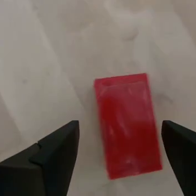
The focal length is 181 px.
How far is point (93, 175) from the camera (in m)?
0.123
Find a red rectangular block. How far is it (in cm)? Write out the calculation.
Position in the image: (127, 126)
Edge pixels: (120, 75), (135, 175)
Span in pixels = sqrt((135 - 120)^2 + (175 - 75)^2) = 101 px
Actual span ≈ 6.1 cm
Depth = focal length * actual span / span in pixels = 181 * 6.1 / 101 = 10.9 cm
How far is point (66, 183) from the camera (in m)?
0.084
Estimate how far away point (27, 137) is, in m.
0.123
